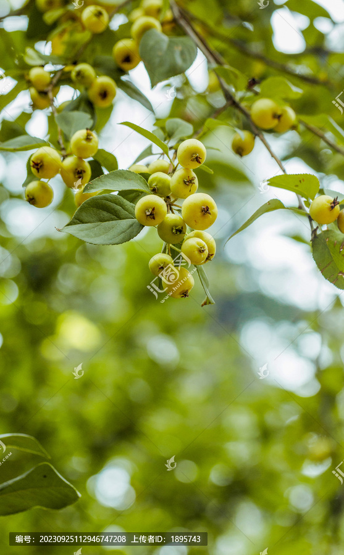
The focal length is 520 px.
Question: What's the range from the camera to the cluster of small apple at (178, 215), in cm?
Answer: 25.2

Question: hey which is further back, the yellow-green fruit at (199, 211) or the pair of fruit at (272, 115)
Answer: pair of fruit

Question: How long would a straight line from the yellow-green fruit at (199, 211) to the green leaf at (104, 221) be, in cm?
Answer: 4.5

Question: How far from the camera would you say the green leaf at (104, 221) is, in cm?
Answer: 24.4

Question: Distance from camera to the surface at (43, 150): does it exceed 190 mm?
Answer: Yes.

